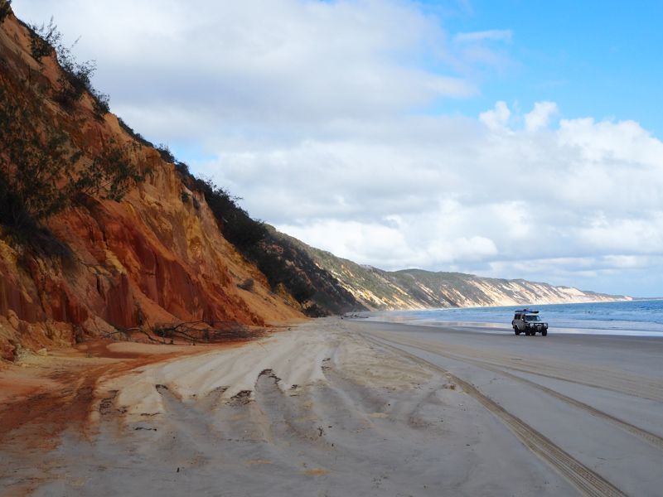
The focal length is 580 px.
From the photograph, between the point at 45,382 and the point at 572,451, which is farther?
the point at 45,382

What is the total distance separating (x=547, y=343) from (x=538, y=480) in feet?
76.6

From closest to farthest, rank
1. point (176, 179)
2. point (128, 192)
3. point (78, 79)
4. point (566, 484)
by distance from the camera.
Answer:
point (566, 484) → point (128, 192) → point (78, 79) → point (176, 179)

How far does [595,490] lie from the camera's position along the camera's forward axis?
466 centimetres

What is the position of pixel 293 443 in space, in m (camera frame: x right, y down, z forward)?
(-0.39, 2.02, 5.99)

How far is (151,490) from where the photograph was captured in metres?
4.46

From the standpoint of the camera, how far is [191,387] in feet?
31.7

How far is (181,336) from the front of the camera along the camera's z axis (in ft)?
67.2

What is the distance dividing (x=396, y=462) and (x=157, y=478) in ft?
6.96

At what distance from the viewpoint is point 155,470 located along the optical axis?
4976mm

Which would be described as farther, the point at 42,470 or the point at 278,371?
the point at 278,371

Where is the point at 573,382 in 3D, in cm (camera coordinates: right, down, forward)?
(489, 270, 1152)

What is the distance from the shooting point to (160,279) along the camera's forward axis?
2401 centimetres

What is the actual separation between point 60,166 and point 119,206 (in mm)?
6425

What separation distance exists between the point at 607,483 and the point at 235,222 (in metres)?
53.8

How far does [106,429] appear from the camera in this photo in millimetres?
6481

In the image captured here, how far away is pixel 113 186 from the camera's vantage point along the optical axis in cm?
2171

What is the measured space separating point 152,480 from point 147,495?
389 mm

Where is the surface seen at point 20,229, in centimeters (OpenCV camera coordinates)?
(-824, -49, 1549)

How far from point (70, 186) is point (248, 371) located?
10.5 meters

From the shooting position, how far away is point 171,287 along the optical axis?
2455cm

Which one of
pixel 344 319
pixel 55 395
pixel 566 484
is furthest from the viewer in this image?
pixel 344 319

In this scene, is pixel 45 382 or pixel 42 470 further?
pixel 45 382
